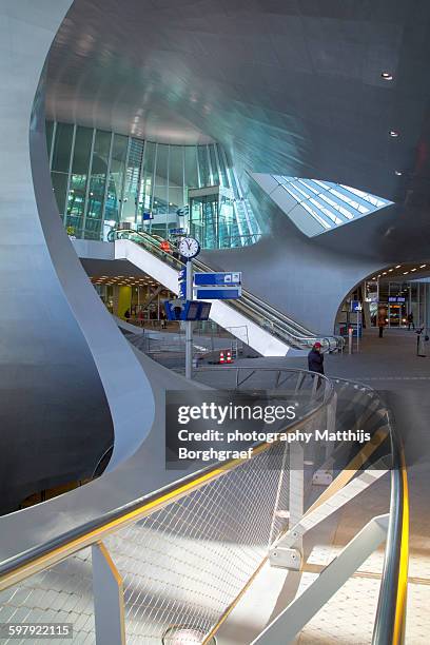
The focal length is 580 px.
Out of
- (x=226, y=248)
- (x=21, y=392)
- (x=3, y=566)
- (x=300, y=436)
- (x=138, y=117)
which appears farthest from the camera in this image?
(x=226, y=248)

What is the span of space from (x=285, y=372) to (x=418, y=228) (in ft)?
52.5

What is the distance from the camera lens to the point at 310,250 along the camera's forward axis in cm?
3538

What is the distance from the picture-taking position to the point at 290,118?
15062mm

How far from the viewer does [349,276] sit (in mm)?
35438

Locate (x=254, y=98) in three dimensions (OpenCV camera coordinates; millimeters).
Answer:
(992, -5620, 14562)

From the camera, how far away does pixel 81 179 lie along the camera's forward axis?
130ft

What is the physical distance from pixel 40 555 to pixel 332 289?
34.8 meters

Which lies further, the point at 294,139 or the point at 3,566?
the point at 294,139

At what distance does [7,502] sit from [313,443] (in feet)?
35.3

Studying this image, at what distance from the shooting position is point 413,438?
26.7 ft

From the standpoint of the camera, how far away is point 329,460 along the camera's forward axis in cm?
625

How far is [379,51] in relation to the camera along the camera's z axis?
32.2 feet

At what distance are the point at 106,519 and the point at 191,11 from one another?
36.6ft

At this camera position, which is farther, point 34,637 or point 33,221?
point 33,221

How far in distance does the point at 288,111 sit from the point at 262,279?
2267cm

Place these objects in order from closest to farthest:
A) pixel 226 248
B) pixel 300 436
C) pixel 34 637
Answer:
1. pixel 34 637
2. pixel 300 436
3. pixel 226 248

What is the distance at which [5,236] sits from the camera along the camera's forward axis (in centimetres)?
1117

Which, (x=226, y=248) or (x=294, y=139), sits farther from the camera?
(x=226, y=248)

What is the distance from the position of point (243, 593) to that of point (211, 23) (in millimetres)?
10647

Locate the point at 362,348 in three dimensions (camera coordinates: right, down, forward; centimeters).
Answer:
(755, 133, 2978)

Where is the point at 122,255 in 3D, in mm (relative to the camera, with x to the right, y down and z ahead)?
(-5349, -3882, 33656)

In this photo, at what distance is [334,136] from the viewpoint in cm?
1533
